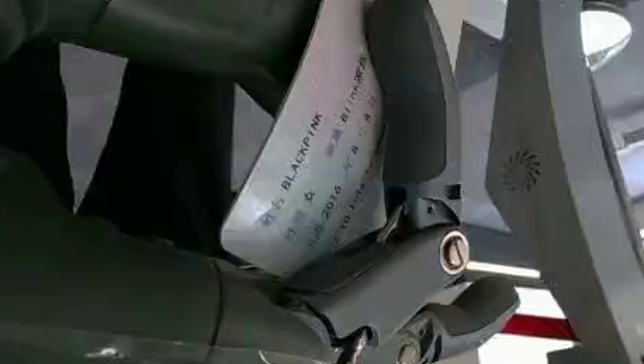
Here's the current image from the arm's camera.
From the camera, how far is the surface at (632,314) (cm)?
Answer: 104.8
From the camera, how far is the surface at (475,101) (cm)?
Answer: 194.2
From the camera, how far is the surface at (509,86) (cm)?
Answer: 125.3
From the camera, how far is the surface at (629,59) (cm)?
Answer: 177.2
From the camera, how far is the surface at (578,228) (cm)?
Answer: 107.2
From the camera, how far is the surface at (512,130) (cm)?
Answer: 123.0
